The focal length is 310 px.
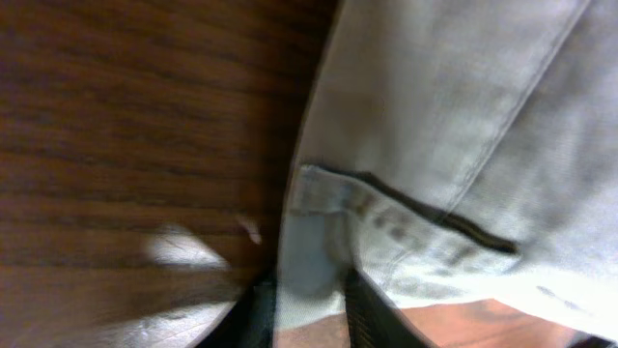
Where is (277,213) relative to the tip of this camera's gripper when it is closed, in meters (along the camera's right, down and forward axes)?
(-0.009, -0.023, -0.007)

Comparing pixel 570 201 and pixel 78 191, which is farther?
pixel 570 201

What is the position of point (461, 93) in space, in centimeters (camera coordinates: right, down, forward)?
(4.2, -2.3, 8.8)

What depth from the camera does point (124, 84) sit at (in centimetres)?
5.9

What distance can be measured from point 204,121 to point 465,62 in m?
0.069

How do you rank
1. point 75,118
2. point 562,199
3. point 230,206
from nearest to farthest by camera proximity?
point 75,118 → point 230,206 → point 562,199

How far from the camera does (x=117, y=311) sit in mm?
76

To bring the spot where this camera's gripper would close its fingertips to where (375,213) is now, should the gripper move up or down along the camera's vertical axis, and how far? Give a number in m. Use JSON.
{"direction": "up", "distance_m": 0.022}

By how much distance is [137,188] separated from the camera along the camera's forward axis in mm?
67

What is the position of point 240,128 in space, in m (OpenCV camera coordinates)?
(-0.017, -0.011, 0.074)

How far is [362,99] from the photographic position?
0.260ft

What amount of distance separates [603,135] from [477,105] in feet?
0.182

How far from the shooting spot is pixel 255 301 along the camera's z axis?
0.233 feet

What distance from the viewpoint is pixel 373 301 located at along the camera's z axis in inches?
2.78

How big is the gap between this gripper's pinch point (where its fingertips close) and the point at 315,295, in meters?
0.007

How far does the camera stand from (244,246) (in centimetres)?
8.7

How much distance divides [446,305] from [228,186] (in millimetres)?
128

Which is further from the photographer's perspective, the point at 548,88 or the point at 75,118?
the point at 548,88

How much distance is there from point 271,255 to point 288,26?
0.062 m

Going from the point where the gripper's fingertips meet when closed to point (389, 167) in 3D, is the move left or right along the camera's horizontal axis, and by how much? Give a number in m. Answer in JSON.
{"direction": "right", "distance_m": 0.023}

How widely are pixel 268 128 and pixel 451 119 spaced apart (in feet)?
0.173

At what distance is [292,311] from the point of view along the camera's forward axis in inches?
3.97

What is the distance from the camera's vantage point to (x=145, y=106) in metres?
0.062

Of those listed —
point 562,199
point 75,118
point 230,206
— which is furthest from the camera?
point 562,199

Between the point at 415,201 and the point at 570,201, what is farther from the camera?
the point at 570,201

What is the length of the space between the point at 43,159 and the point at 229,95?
3.7 centimetres

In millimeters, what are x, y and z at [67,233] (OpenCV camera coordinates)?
(-50, 12, 64)
